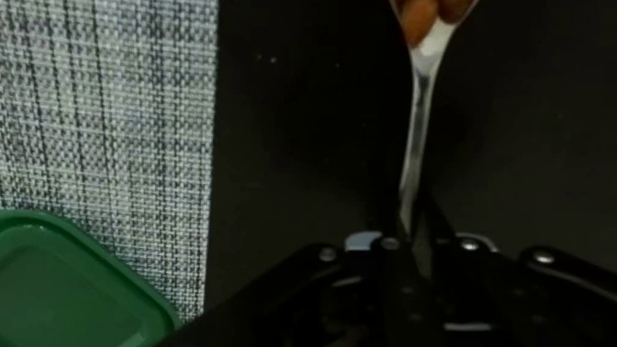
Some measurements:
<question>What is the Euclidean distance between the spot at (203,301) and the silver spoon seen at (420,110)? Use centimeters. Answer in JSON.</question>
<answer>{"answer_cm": 11.8}</answer>
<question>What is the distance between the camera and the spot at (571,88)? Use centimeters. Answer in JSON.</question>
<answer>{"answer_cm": 14.6}</answer>
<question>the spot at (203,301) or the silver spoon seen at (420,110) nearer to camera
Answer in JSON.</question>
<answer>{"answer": "silver spoon seen at (420,110)"}</answer>
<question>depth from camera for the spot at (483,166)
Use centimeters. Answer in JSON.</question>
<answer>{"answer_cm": 15.9}</answer>
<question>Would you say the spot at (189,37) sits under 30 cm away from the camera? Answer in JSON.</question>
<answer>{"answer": true}</answer>
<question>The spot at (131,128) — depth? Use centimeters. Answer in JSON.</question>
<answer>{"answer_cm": 15.5}</answer>
